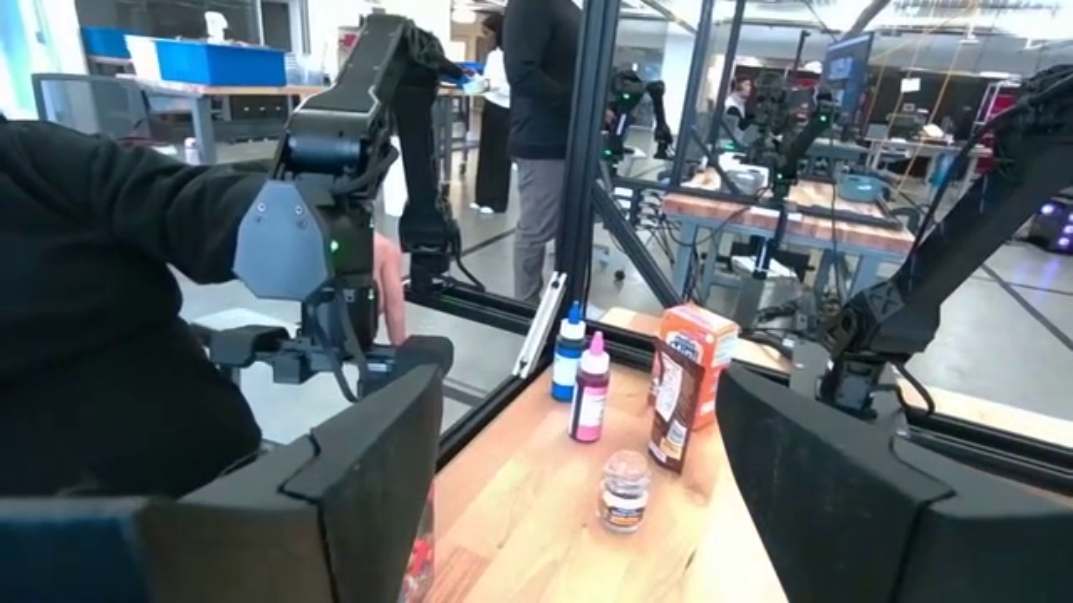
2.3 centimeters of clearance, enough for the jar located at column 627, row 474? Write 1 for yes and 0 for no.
0

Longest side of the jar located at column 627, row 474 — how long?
6.8 centimeters

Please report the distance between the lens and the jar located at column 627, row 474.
44.5 centimeters

